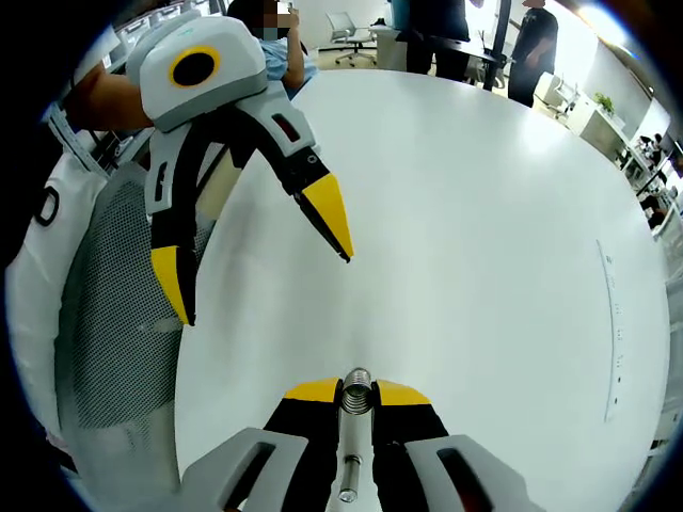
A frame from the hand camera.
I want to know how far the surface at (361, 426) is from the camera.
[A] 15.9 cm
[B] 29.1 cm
A
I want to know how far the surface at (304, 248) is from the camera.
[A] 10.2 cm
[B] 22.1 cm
B
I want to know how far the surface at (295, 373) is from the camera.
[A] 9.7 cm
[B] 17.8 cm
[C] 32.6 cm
B
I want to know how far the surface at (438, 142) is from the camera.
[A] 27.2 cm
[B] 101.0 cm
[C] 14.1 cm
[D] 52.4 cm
A
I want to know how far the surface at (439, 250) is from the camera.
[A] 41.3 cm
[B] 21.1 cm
B
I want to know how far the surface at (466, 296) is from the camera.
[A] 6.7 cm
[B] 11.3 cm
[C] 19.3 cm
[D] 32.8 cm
C
